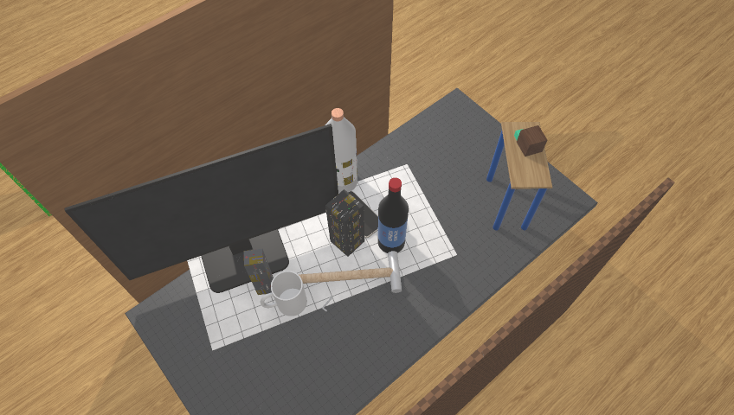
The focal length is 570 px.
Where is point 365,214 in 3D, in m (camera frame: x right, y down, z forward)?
(-0.004, 0.021, 1.609)

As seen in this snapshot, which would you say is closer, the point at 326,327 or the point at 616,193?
the point at 326,327

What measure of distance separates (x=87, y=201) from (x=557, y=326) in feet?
5.56

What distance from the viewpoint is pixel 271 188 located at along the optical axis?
133.6 cm

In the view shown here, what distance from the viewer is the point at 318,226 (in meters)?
1.60

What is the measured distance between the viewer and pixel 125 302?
7.235 ft

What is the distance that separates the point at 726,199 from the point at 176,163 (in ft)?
7.34

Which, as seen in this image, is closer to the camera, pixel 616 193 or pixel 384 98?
pixel 384 98

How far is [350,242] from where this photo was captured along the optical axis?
1.50 m

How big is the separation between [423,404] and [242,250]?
2.216ft

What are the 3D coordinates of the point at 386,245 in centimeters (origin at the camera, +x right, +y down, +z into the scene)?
(5.2, 10.4, 151.9)

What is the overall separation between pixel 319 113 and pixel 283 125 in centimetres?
16.2

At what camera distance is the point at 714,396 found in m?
2.01

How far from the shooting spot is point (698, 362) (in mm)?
2069

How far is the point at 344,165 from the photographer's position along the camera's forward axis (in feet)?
5.03

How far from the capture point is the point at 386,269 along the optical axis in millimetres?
1505

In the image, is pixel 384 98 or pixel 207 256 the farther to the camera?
pixel 384 98
